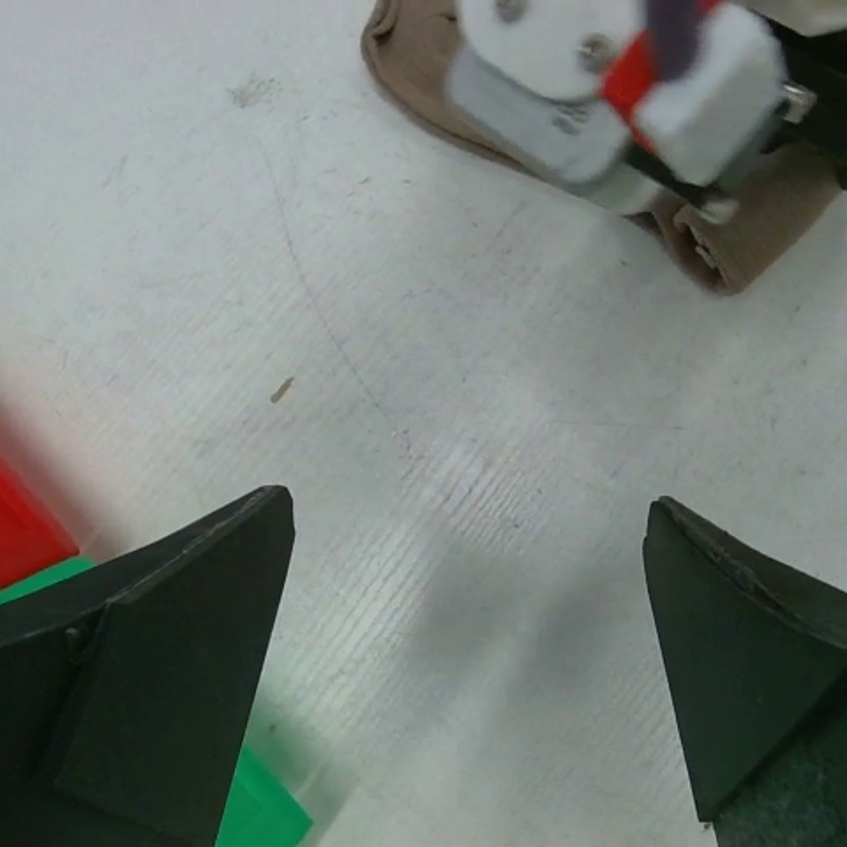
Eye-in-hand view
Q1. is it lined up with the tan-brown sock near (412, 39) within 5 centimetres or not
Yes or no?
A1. yes

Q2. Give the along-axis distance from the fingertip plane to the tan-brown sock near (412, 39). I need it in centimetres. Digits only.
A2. 22.2

